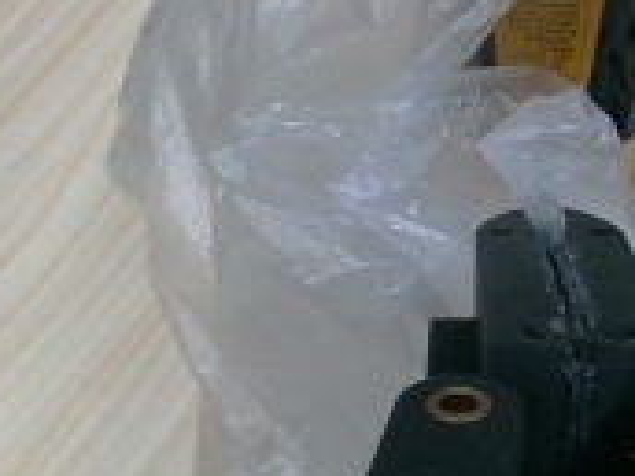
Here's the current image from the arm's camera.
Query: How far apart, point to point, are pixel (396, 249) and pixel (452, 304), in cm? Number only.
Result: 1.2
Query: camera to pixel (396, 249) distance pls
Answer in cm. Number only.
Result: 12.5
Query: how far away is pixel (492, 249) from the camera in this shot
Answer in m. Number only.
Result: 0.095
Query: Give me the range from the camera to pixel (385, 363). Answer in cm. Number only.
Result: 13.1
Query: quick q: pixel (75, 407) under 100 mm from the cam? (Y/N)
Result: N
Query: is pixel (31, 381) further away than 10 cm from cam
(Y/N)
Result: Y
